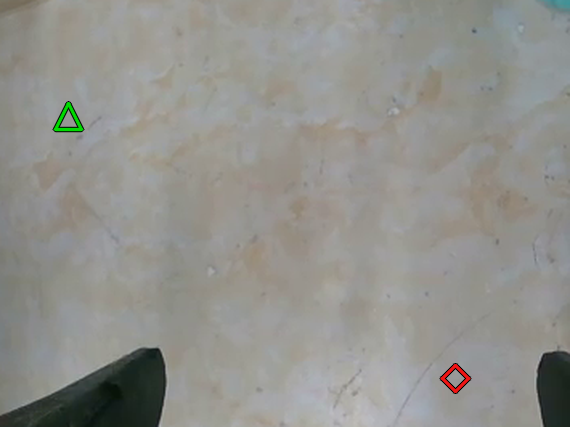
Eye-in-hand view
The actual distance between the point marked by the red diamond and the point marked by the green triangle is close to 15.2 inches.
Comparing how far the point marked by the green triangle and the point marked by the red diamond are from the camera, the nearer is the point marked by the red diamond.
